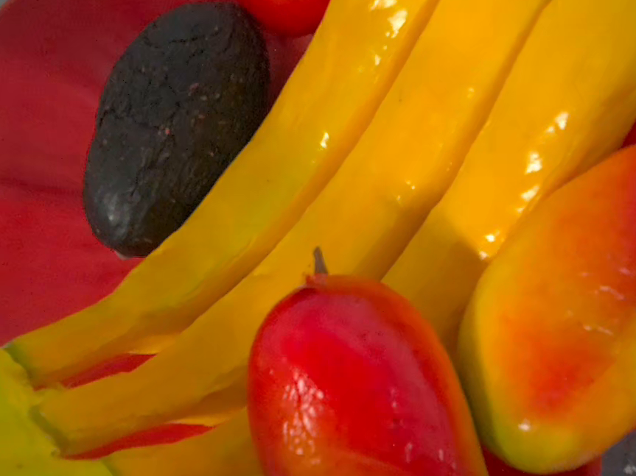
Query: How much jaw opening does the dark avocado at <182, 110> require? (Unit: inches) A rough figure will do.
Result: About 2 in, judging by the image.
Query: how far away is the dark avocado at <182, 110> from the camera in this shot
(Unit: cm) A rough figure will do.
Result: The camera is 17 cm from the dark avocado at <182, 110>.
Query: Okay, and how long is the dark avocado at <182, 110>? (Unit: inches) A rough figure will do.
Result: That's around 3 in.
